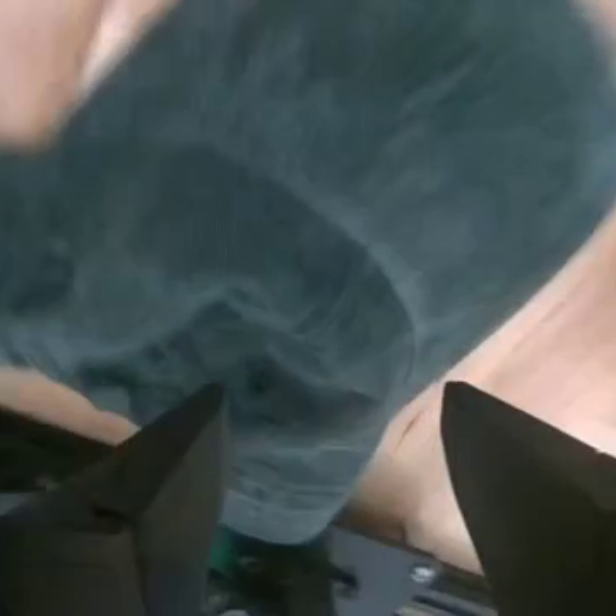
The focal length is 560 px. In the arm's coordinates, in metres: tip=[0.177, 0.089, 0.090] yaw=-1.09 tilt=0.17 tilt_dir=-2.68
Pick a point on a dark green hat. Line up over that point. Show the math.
Dark green hat: pixel (257, 223)
Where the gripper would land: (328, 284)
Gap right in the picture ≈ -0.019 m
Gap up in the picture ≈ 0.016 m
Picture right, in the arm's axes = (cos(yaw), sin(yaw)) = (cos(-1.09), sin(-1.09)) = (0.462, -0.887)
Picture up, in the arm's axes = (-sin(yaw), cos(yaw)) = (0.887, 0.462)
Move = gap right × picture right + gap up × picture up = -0.019 × (0.462, -0.887) + 0.016 × (0.887, 0.462) = (0.005, 0.024) m
Target = tip + move = (0.177, 0.089) + (0.005, 0.024) = (0.182, 0.113) m
Length of the move = √(0.005² + 0.024²) = 0.025 m
Lined up before moving (within 0.02 m)? 0.025 ≥ 0.02, so no
